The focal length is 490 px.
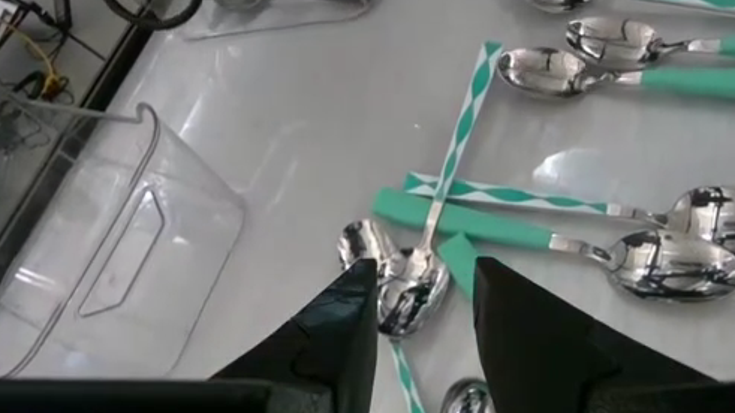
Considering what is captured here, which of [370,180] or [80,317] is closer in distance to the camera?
[370,180]

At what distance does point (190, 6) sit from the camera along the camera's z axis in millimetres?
498

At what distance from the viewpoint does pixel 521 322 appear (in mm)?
76

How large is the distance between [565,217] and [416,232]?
0.087m

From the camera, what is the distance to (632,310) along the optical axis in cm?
23.9

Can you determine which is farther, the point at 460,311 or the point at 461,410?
the point at 460,311

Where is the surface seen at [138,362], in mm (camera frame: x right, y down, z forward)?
(-160, 109, 339)

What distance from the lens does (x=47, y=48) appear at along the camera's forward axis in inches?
103.23

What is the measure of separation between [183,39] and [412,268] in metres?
0.365

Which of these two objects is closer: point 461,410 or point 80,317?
point 461,410

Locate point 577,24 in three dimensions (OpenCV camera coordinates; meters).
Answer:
(0.132, -0.115, 0.302)

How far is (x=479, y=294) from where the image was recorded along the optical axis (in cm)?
9.8

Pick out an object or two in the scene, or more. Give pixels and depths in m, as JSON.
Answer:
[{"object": "spoon bowl", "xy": [412, 294], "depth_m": 0.273}]

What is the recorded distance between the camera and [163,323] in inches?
13.62

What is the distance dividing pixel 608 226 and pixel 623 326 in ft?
0.175

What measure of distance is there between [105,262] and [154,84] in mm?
187

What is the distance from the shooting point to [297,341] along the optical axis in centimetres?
6.8

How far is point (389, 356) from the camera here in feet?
0.904
